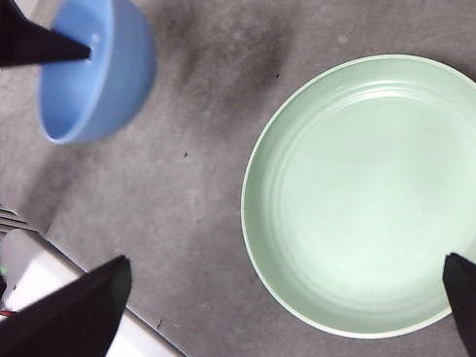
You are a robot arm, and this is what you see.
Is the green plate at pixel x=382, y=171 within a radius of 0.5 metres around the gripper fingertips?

Yes.

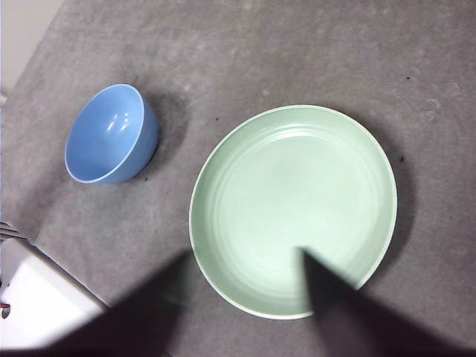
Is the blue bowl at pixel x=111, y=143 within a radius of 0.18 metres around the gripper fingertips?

No.

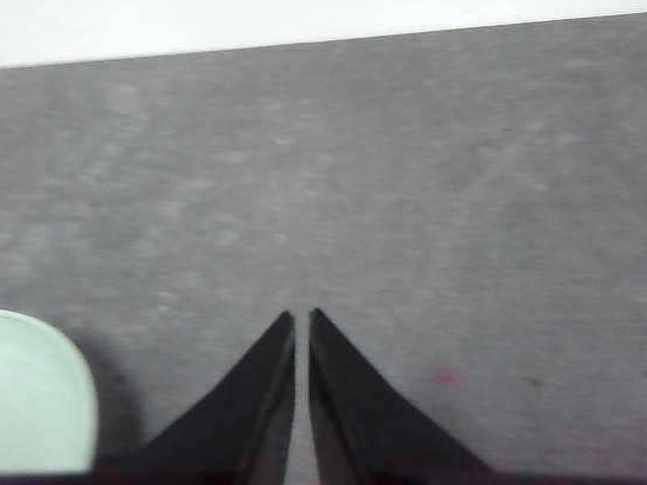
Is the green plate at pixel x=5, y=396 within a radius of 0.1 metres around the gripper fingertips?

No.

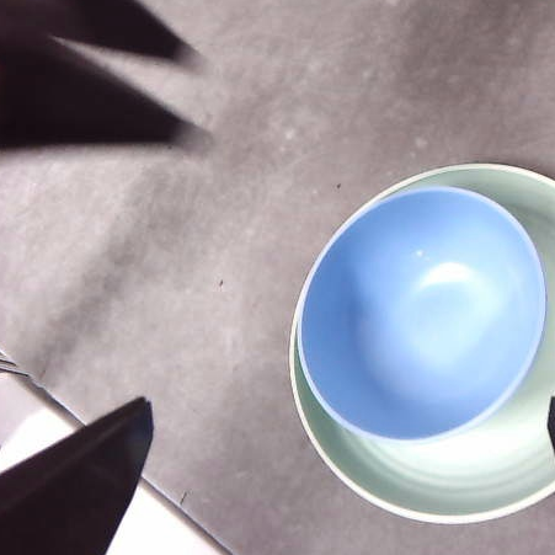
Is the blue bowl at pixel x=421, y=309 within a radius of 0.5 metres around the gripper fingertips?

Yes.

